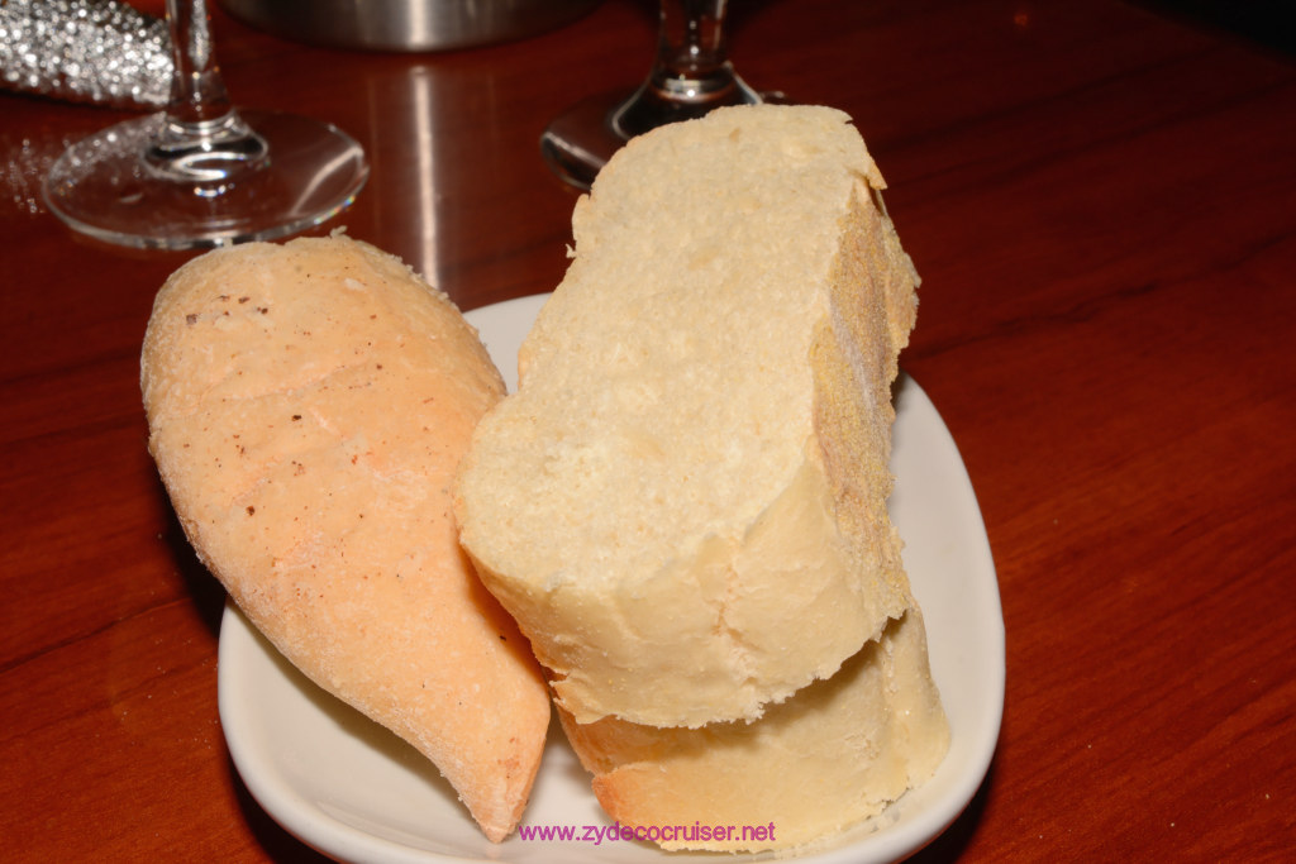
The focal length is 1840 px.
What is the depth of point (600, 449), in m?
0.27
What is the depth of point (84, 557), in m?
0.33
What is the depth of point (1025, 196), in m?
0.47
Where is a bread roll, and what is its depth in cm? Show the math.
Location: (704, 428)
Endpoints: (637, 722), (776, 106)
Size in pixels = √((776 − 637)² + (722 − 106)²) = 631 px
Physical size ≈ 9.1 cm
Depth = focal length × physical size / size in pixels = 1840 × 9.1 / 631 = 26.5 cm
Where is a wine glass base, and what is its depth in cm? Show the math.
Location: (205, 209)
Endpoints: (44, 196), (366, 175)
Size in pixels = √((366 − 44)² + (196 − 175)²) = 323 px
Physical size ≈ 8.0 cm
Depth = focal length × physical size / size in pixels = 1840 × 8.0 / 323 = 45.6 cm
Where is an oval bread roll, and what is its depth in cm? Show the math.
Location: (343, 495)
Endpoints: (229, 252), (504, 831)
Size in pixels = √((504 − 229)² + (831 − 252)²) = 641 px
Physical size ≈ 9.6 cm
Depth = focal length × physical size / size in pixels = 1840 × 9.6 / 641 = 27.6 cm
